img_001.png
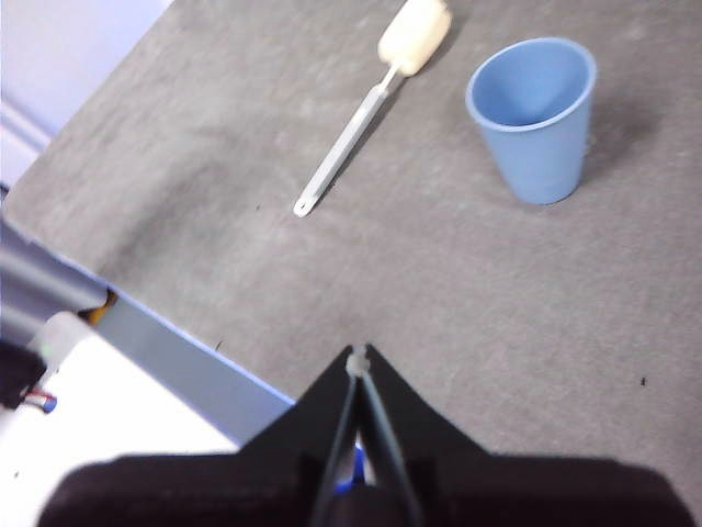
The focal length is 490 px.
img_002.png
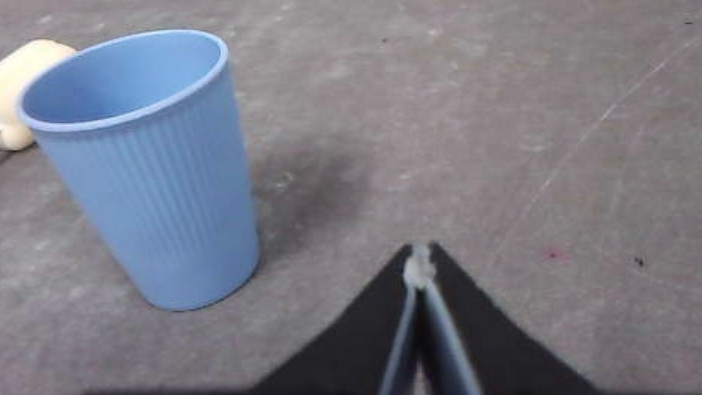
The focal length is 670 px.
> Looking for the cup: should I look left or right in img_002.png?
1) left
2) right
1
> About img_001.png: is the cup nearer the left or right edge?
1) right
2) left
1
